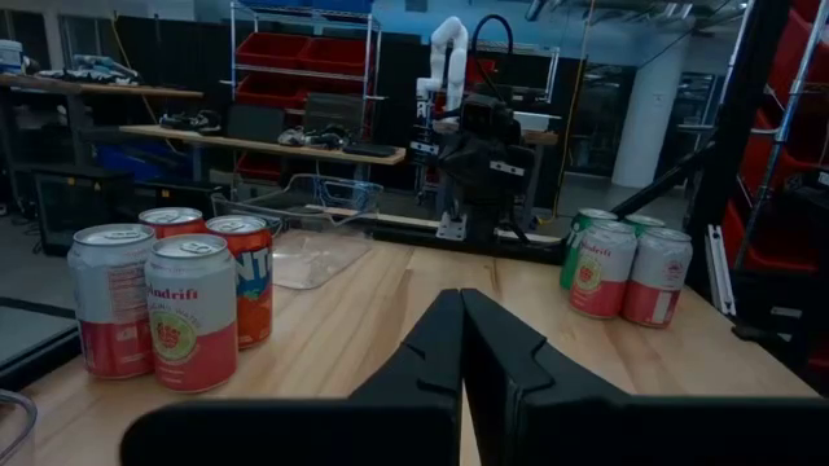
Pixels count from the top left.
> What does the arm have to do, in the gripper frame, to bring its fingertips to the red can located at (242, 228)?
0.174 metres left, 0.071 metres down and 0.274 metres forward.
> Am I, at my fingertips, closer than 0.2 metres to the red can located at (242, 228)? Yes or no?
No.
